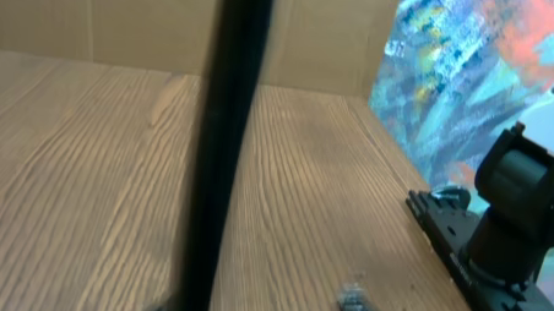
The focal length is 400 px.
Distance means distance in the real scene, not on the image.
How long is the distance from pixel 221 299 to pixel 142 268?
8.0 cm

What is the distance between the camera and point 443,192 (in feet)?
1.732

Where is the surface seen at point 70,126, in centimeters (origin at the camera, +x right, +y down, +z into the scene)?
(-29.6, -4.1, 56.6)

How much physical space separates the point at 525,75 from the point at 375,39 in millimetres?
378

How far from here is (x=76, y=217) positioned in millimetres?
406

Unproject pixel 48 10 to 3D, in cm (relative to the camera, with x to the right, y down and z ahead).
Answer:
(-43.3, -27.5, 75.2)

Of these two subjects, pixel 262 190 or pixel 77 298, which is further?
pixel 262 190

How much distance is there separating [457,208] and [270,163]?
10.21 inches

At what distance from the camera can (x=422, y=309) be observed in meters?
0.379

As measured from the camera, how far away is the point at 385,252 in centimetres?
44.4

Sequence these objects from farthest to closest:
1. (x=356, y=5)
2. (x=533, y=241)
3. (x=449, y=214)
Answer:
(x=356, y=5) > (x=449, y=214) > (x=533, y=241)

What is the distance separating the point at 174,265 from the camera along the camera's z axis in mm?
371

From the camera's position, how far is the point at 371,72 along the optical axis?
87.8cm

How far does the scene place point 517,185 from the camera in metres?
0.337

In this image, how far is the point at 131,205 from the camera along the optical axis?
44.0 cm

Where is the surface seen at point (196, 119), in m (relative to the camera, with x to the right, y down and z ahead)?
(-0.133, -0.059, 0.658)

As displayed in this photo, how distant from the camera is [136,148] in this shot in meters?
0.544

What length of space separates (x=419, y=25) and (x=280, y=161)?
0.487 meters

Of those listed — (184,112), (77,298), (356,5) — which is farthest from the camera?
(356,5)

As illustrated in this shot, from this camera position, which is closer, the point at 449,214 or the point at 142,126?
the point at 449,214

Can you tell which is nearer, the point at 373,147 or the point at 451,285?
the point at 451,285

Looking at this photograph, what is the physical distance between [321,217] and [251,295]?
0.508ft

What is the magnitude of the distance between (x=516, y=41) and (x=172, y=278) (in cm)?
89.5
